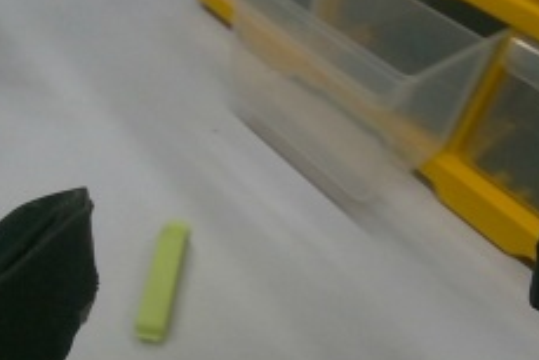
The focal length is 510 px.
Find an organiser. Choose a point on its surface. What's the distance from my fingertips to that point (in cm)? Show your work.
Where the fingertips would meet: at (300, 215), depth ≈ 11.2 cm
Organiser: at (358, 67), depth ≈ 21.2 cm
Forward = object depth - fingertip depth = 21.2 - 11.2 = 10.0 cm
Right of the fingertips ≈ 3.2 cm
Down from the fingertips ≈ -5.6 cm
Distance = sqrt(forward^2 + right^2 + down^2) = sqrt(10.0^2 + 3.2^2 + (-5.6)^2) = 11.9 cm
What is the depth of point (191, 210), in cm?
27.8
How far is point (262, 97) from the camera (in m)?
0.290
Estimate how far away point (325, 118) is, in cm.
25.2
